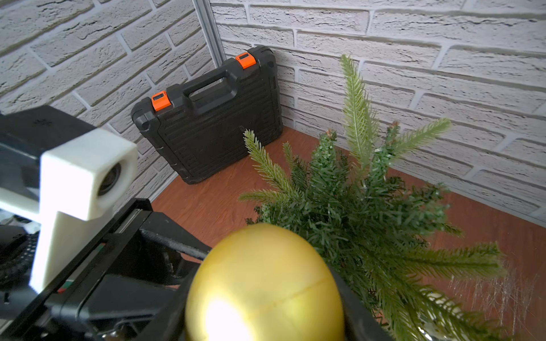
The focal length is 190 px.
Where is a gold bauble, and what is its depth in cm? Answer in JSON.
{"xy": [264, 294], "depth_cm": 6.4}
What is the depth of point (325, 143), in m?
0.148
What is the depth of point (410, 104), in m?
0.432
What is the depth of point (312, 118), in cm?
64.2
